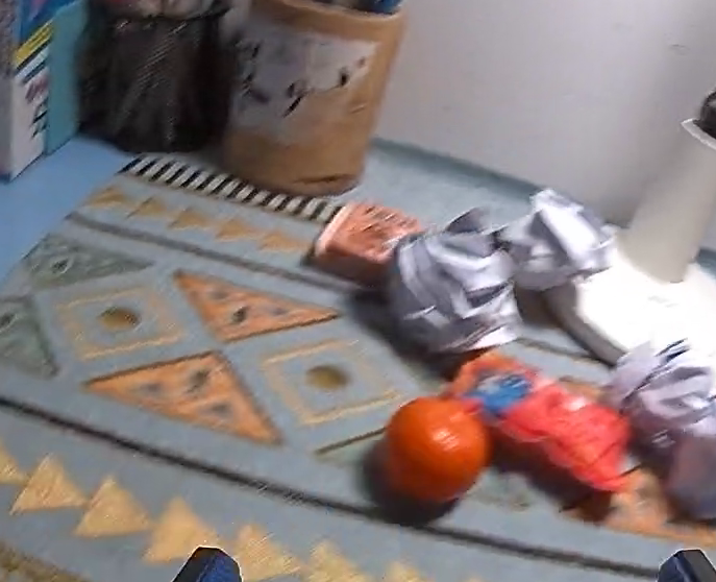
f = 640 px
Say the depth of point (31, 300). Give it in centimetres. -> 27.5 cm
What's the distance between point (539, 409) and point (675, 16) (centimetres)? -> 29.8 cm
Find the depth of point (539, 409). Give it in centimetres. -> 24.9 cm
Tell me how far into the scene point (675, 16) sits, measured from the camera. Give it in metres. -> 0.365 m
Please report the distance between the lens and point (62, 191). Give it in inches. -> 14.0 in
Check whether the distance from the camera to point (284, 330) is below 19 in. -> Yes
